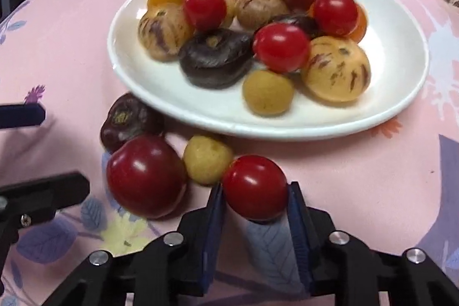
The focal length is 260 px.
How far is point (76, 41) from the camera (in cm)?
21.4
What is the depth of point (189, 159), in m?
0.121
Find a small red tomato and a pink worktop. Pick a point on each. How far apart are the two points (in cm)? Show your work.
Small red tomato: pixel (255, 193), depth ~ 10.9 cm
Pink worktop: pixel (407, 186), depth ~ 13.3 cm
Difference across the image ~ 9.1 cm
Depth difference = 13.3 - 10.9 = 2.4 cm
Distance = sqrt(difference across the image**2 + depth difference**2) = sqrt(9.1**2 + 2.4**2) = 9.4 cm
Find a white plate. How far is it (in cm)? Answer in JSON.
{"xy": [399, 85], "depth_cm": 15.1}
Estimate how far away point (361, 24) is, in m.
0.166
